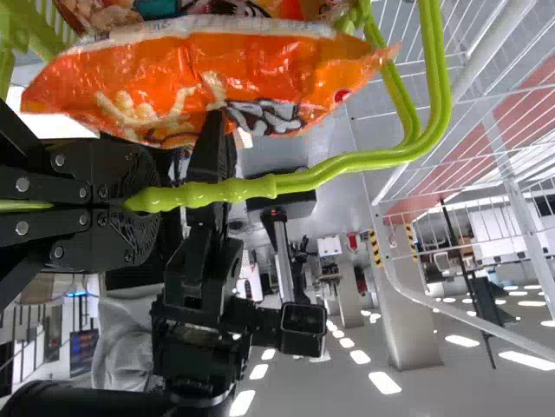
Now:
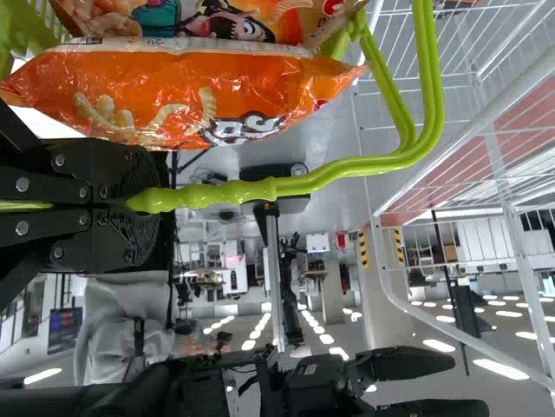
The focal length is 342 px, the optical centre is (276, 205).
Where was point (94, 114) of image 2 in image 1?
moved
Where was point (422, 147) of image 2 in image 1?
moved
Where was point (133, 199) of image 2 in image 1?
on the gripper
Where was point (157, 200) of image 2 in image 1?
moved
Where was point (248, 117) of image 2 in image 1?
moved
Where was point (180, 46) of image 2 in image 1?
moved
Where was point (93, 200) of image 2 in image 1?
on the gripper
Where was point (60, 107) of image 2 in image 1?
moved
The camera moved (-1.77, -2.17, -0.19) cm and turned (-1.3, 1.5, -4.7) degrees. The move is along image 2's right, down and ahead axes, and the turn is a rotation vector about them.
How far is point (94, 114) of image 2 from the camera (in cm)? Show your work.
Match in image 1: it moved, so can't triangulate
Depth by eye ≈ 21.2 cm
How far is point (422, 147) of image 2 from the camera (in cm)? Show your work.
Match in image 1: it moved, so can't triangulate
Depth by eye ≈ 18.7 cm
